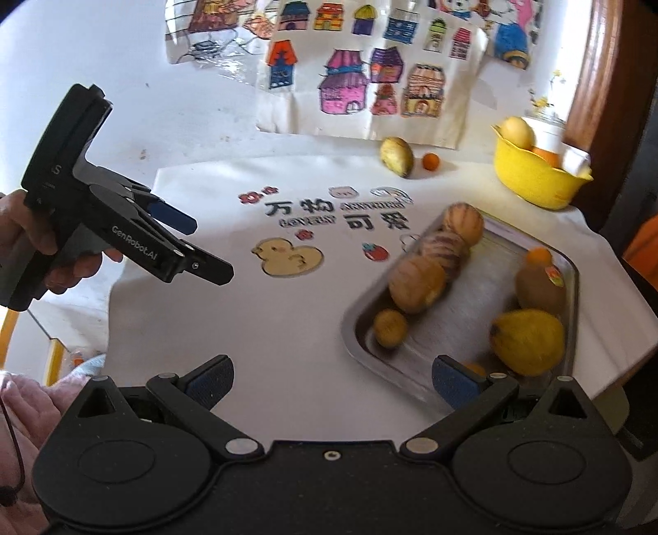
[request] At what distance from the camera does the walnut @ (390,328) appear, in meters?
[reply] I'd say 0.230 m.
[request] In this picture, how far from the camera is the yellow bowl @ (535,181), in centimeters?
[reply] 40.8 cm, roughly.
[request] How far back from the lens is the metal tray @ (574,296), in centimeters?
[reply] It's roughly 27.4 cm from the lens.
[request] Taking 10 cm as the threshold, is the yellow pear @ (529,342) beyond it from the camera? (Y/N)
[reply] Y
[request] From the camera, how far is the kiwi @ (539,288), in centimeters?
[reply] The camera is 24.8 cm from the kiwi @ (539,288).
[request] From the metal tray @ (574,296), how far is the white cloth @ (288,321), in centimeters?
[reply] They're about 31.5 cm apart.
